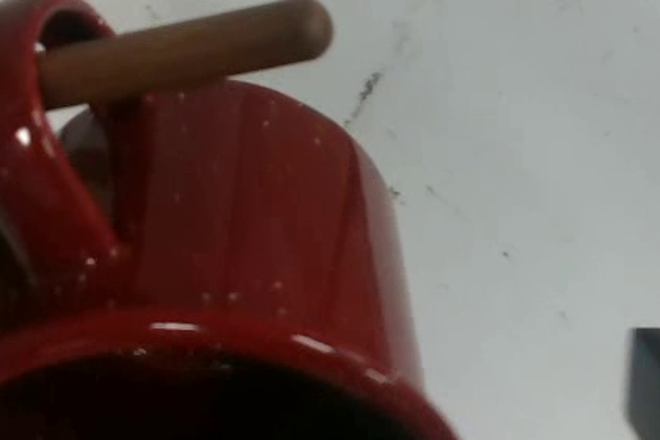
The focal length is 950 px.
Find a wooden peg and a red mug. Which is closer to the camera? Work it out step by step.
Wooden peg: at (184, 49), depth: about 13.8 cm
Red mug: at (238, 239), depth: about 15.8 cm
Comparison: 13.8 < 15.8
Closer: wooden peg
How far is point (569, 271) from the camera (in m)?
0.475
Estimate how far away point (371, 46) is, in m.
0.507
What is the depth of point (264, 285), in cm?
15.1
